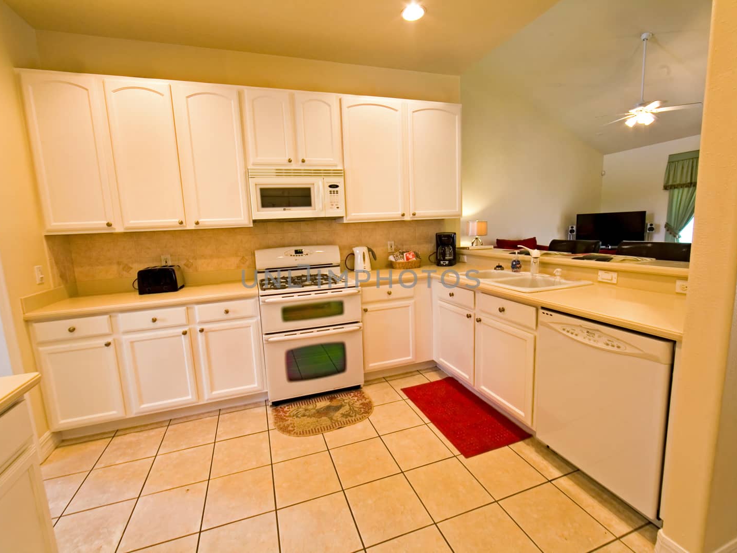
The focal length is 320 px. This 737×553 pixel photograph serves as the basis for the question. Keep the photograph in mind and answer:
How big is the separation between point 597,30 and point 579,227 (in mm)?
3779

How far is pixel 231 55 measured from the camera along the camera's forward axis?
2486mm

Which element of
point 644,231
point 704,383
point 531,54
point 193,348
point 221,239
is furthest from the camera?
point 644,231

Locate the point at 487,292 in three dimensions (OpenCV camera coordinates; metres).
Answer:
(0.77, 0.10, 2.12)

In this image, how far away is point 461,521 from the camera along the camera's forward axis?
4.77 ft

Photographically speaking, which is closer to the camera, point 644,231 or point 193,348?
point 193,348

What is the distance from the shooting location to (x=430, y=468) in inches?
69.4

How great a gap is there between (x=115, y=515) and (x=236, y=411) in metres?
0.90

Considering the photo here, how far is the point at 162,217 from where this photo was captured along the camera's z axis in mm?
2231

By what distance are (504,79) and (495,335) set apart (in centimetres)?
491

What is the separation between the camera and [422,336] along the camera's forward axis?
2.80 meters

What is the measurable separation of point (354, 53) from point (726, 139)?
2432 mm

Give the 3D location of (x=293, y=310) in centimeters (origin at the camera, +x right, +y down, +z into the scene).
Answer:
(-55, 24, 231)

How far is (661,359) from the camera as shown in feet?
4.07

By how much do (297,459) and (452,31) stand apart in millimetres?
3098

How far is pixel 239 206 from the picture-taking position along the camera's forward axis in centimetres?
239

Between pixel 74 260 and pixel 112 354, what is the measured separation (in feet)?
2.94

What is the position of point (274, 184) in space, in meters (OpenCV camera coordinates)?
(-0.72, -0.70, 2.41)

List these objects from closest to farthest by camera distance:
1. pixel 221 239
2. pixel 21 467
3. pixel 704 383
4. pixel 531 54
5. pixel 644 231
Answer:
pixel 21 467 → pixel 704 383 → pixel 221 239 → pixel 531 54 → pixel 644 231

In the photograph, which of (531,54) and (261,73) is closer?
(261,73)

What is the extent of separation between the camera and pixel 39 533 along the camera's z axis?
94cm

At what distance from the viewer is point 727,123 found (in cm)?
105

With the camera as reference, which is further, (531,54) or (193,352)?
(531,54)
